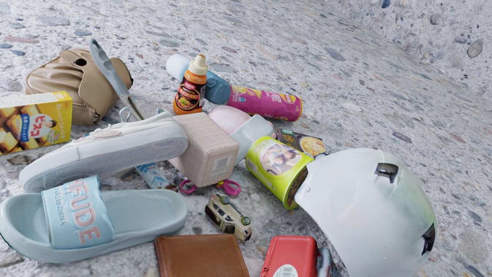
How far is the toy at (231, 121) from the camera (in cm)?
80.4
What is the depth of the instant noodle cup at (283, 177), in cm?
68.2
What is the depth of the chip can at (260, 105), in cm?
91.1
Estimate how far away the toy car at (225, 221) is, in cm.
56.4
